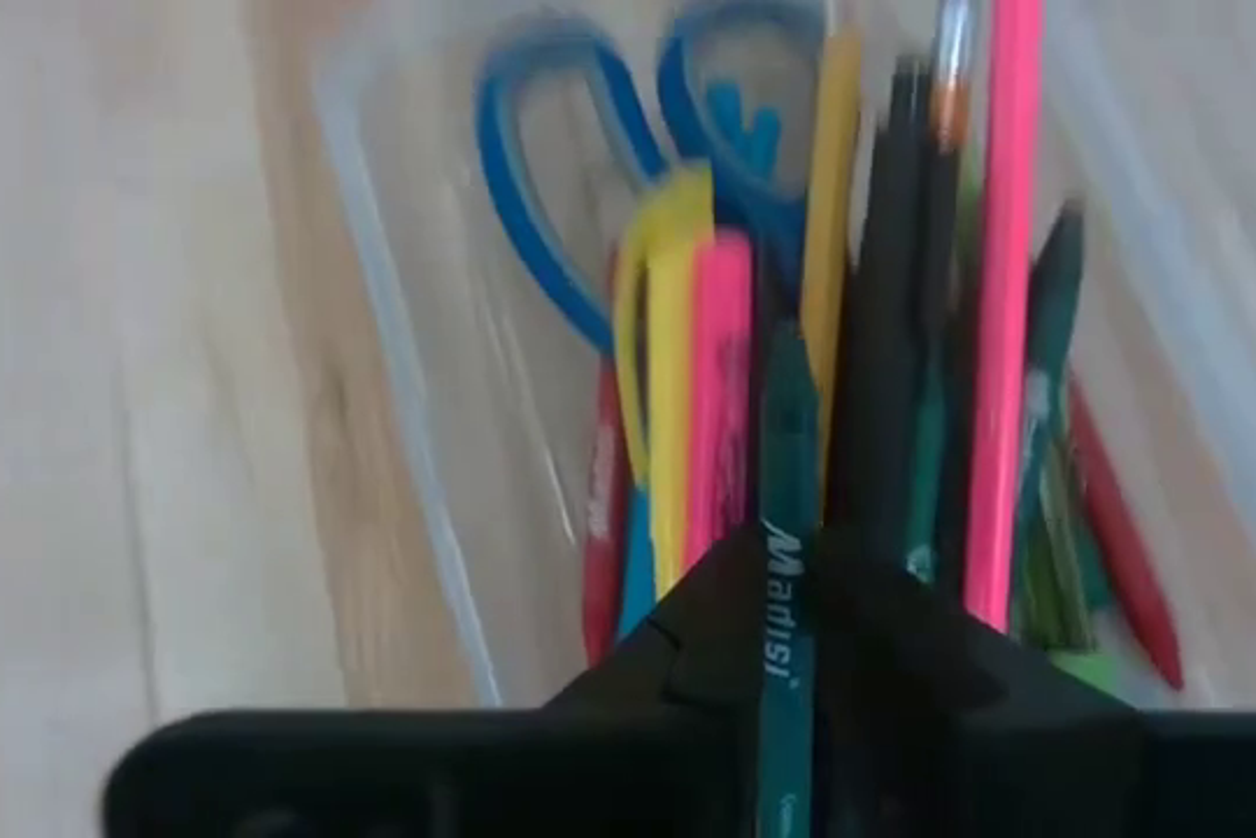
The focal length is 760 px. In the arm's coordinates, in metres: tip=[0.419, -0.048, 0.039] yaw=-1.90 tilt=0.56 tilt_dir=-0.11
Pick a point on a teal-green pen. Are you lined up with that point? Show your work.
Teal-green pen: pixel (791, 403)
Going straight down, the gripper lands at: (797, 559)
Gap right in the picture: about 0.000 m
Gap up in the picture: about 0.021 m
Picture right, in the arm's axes = (cos(yaw), sin(yaw)) = (cos(-1.90), sin(-1.90)) = (-0.323, -0.946)
Picture up, in the arm's axes = (-sin(yaw), cos(yaw)) = (0.946, -0.323)
Move = gap right * picture right + gap up * picture up = 0.000 * (-0.323, -0.946) + 0.021 * (0.946, -0.323) = (0.020, -0.007) m
Target = tip + move = (0.419, -0.048) + (0.020, -0.007) = (0.439, -0.055) m
Length of the move = sqrt(0.020^2 + (-0.007)^2) = 0.021 m
Lined up (within 0.02 m)? 0.021 >= 0.02, so no
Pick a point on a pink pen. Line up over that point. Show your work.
Pink pen: pixel (724, 257)
Going straight down, the gripper lands at: (797, 559)
Gap right in the picture: about -0.010 m
Gap up in the picture: about 0.048 m
Picture right, in the arm's axes = (cos(yaw), sin(yaw)) = (cos(-1.90), sin(-1.90)) = (-0.323, -0.946)
Picture up, in the arm's axes = (-sin(yaw), cos(yaw)) = (0.946, -0.323)
Move = gap right * picture right + gap up * picture up = -0.010 * (-0.323, -0.946) + 0.048 * (0.946, -0.323) = (0.049, -0.006) m
Target = tip + move = (0.419, -0.048) + (0.049, -0.006) = (0.468, -0.054) m
Length of the move = sqrt(0.049^2 + (-0.006)^2) = 0.049 m
Lined up before the move (within 0.02 m)? 0.049 >= 0.02, so no
